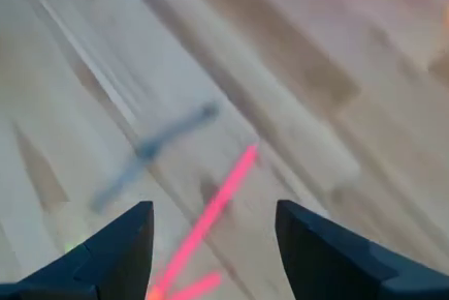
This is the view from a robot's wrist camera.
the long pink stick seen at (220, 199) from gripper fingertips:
18 centimetres
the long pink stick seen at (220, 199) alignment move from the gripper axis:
right 2 centimetres; down 8 centimetres
